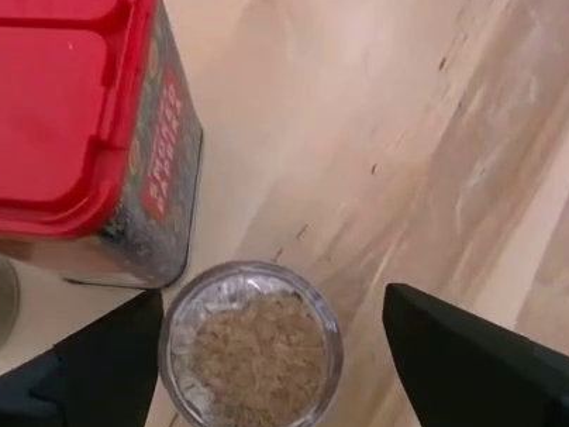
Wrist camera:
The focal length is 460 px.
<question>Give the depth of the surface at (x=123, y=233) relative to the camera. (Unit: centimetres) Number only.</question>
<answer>8.8</answer>
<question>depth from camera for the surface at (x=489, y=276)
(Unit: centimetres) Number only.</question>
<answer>15.3</answer>
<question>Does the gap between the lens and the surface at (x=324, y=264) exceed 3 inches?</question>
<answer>Yes</answer>
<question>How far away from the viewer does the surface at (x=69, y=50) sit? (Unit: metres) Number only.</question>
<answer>0.078</answer>
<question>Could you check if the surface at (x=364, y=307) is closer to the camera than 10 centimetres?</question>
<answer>No</answer>
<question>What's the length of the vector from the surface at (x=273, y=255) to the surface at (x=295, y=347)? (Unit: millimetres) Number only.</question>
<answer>55</answer>
